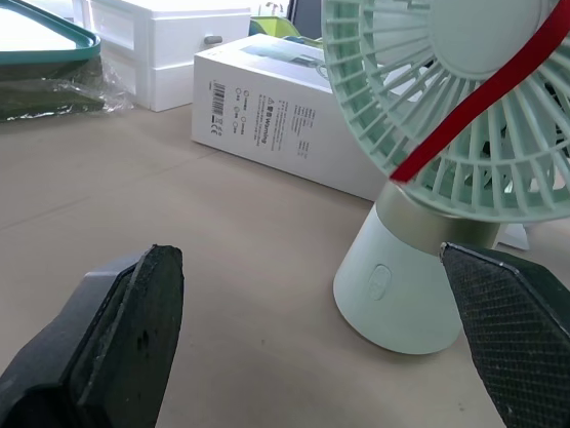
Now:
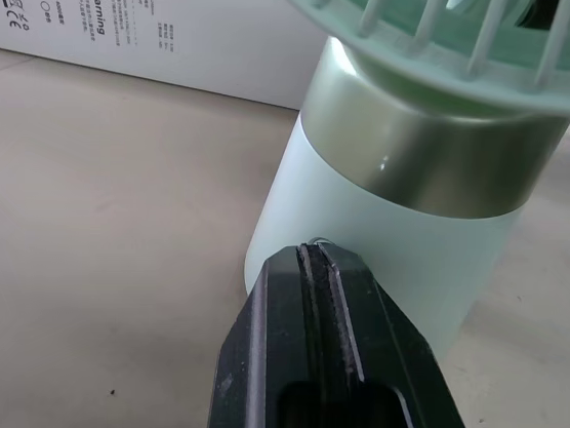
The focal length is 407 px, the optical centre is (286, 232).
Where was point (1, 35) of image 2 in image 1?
[204, 136]
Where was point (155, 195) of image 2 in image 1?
[287, 247]
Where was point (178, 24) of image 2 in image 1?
[313, 143]
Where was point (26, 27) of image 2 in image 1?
[220, 134]
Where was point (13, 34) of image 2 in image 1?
[211, 137]
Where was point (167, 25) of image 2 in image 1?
[305, 142]
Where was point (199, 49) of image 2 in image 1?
[322, 159]
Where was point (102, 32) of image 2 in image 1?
[264, 142]
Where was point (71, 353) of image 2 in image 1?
[245, 318]
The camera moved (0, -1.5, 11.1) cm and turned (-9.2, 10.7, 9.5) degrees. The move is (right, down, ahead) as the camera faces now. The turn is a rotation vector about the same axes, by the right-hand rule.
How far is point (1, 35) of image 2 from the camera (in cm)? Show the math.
Same point in image 1: (204, 136)
Lens distortion: small
Without the rotation = (204, 136) rotated by (9.2, -10.7, -9.5) degrees = (91, 79)
Parallax in x = 91 - 1 = 90 px
Pixels from centre = 91 - 286 = -195 px
Depth = (focal length × move right - pixels from centre × move ahead) / parallax = (407 × 0 - (-195) × 11.1) / 90 = (0 - (-2164.5)) / 90 = 2164.5 / 90 = 24.1 cm
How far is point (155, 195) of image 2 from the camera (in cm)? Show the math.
Same point in image 1: (287, 247)
Lens distortion: small
Without the rotation = (287, 247) rotated by (9.2, -10.7, -9.5) degrees = (207, 187)
Parallax in x = 207 - 155 = 52 px
Pixels from centre = 207 - 286 = -79 px
Depth = (focal length × move right - pixels from centre × move ahead) / parallax = (407 × 0 - (-79) × 11.1) / 52 = (0 - (-876.9)) / 52 = 876.9 / 52 = 16.9 cm
